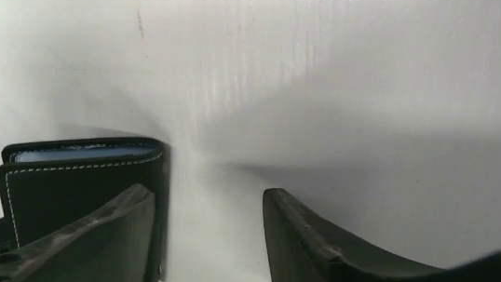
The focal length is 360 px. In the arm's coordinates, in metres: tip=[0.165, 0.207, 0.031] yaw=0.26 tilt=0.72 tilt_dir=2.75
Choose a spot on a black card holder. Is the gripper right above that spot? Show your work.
Black card holder: pixel (52, 182)
Spot straight below the gripper: (234, 175)
Offset right in the image ≈ -0.065 m
Offset up in the image ≈ -0.004 m
Image right, in the arm's axes = (cos(yaw), sin(yaw)) = (cos(0.26), sin(0.26)) = (0.966, 0.257)
Image up, in the arm's axes = (-sin(yaw), cos(yaw)) = (-0.257, 0.966)
Move = offset right · image right + offset up · image up = -0.065 · (0.966, 0.257) + (-0.004) · (-0.257, 0.966) = (-0.062, -0.021) m
Target = tip + move = (0.165, 0.207) + (-0.062, -0.021) = (0.103, 0.186) m
Distance to move = √((-0.062)² + (-0.021)²) = 0.065 m
Lined up (within 0.02 m)? 0.065 ≥ 0.02, so no
